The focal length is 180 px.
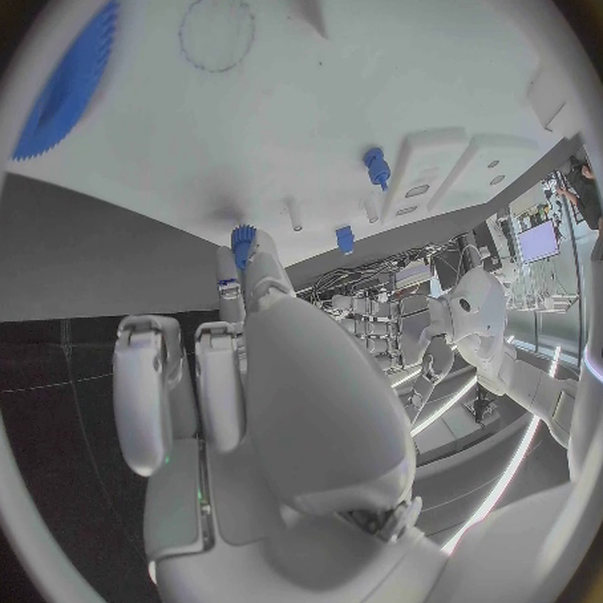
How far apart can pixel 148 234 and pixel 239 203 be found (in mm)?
75

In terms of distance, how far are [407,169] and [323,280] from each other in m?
0.435

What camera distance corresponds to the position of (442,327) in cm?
21.9

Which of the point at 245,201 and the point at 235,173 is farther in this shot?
the point at 245,201

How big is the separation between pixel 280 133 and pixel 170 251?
0.132 meters

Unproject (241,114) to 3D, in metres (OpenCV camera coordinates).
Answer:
(-0.025, -0.063, 0.057)

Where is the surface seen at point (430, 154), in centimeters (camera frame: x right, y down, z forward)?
(8.9, -8.1, 8.9)

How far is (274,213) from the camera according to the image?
0.138 m

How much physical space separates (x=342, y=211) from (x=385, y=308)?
150 mm

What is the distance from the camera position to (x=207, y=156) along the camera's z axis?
7.0cm

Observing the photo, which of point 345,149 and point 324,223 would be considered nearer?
point 345,149

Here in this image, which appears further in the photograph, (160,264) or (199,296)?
(199,296)

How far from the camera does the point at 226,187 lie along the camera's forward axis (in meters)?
0.095

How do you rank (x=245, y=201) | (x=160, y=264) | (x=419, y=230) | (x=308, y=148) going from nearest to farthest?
(x=308, y=148) < (x=245, y=201) < (x=160, y=264) < (x=419, y=230)

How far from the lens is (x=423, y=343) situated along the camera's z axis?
0.227 meters

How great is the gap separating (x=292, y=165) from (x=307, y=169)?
11mm

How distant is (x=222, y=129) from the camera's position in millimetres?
60

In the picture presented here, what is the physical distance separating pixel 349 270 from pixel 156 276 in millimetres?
465

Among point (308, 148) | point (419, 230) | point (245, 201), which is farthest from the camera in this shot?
point (419, 230)

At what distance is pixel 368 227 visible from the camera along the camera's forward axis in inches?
8.77

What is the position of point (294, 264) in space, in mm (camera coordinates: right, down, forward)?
(-13, -51, 307)

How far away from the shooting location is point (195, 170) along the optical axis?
0.075 m

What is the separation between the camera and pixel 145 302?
0.787 ft
